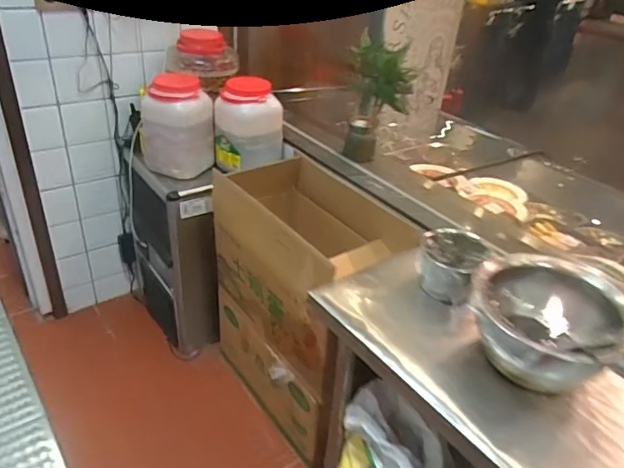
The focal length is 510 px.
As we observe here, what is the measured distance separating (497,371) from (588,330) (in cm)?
18.8

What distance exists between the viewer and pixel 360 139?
5.521 ft

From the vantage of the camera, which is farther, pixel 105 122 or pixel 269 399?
pixel 105 122

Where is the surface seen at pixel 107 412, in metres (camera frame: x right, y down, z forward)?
(-0.684, 0.597, 1.721)

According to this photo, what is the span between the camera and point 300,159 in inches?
67.78

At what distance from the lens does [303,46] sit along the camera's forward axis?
2.402m

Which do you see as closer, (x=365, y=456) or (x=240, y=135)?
(x=365, y=456)

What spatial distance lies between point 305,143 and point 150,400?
3.405ft

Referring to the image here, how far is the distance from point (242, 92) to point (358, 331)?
0.999 metres

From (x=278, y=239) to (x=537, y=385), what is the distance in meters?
0.707

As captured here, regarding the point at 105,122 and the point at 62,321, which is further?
the point at 62,321

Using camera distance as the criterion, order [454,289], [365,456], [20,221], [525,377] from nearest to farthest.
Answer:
[525,377] → [454,289] → [365,456] → [20,221]

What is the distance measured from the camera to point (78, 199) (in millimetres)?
1994

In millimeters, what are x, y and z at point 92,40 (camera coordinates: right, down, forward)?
(-753, -666, 1774)

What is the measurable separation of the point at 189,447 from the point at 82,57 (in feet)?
4.455

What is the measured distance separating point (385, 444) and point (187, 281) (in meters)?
0.977

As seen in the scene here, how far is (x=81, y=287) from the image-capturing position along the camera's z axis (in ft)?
6.992

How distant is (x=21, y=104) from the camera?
5.841ft

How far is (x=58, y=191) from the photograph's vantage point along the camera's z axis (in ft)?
6.394

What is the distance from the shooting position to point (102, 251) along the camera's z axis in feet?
6.968

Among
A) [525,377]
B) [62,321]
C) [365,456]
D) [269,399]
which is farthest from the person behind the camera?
[62,321]

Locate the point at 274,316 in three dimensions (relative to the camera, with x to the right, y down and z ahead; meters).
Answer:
(-0.108, 0.236, 1.470)

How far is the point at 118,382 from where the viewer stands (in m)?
1.848
